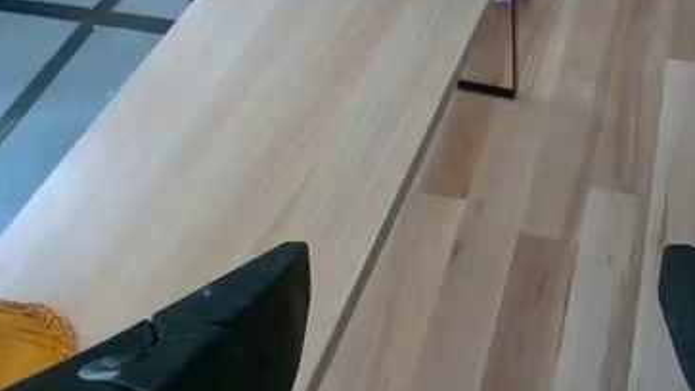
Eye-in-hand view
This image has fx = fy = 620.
Prompt: How far off is the point at column 598, row 275 from whoever took this picture?
Response: approx. 41.3 cm

Prompt: Tell me how far into the scene the point at column 514, row 46 sits, measured from the camera.
Response: approx. 53.5 cm

Prompt: the camera and the point at column 355, row 127 more than 50 cm apart?
Response: no

Prompt: Need depth of the point at column 550, row 319 from the camera.
Response: approx. 40.6 cm

Prompt: Guess how far the point at column 89, row 202 is from the lens.
Response: approx. 35.1 cm

Prompt: Camera distance of the point at column 182, row 309?
Response: approx. 8.4 cm

Prompt: Less than 70 cm between the lens and the point at column 558, row 225?
Response: yes

